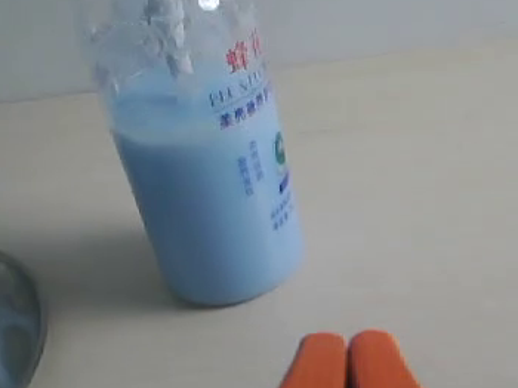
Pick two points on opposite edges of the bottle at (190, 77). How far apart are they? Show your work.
Actual span ≈ 7.9 cm
Edges: (104, 98), (264, 60)
Span in pixels = √((264 − 104)² + (98 − 60)²) = 164 px
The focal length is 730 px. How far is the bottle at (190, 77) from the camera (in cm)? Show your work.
Distance from the camera = focal length × actual span / span in pixels = 730 × 7.9 / 164 = 35.2 cm
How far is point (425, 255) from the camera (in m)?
0.432
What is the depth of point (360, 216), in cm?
47.4
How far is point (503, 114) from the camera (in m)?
0.562
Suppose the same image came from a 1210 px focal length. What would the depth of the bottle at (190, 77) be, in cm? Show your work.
Distance from the camera = focal length × actual span / span in pixels = 1210 × 7.9 / 164 = 58.3 cm
